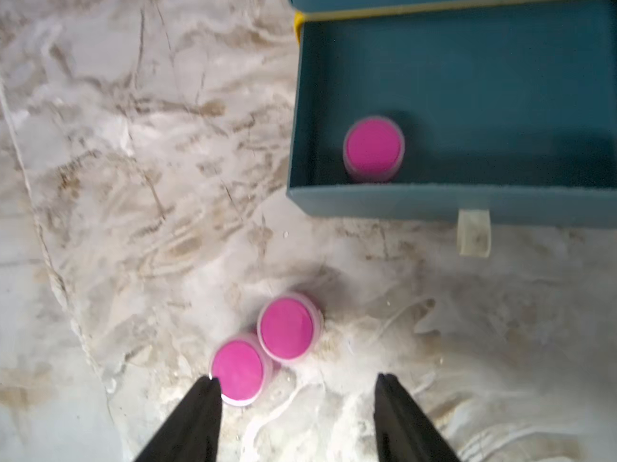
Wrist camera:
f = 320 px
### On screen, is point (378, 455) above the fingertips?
No.

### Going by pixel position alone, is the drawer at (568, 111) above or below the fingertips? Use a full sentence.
The drawer at (568, 111) appears above the fingertips in the picture.

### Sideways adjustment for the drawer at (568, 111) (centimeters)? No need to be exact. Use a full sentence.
Lining my fingers up with the drawer at (568, 111) takes a sideways move of 16 centimeters to the right.

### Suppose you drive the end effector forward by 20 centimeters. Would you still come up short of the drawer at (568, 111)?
no

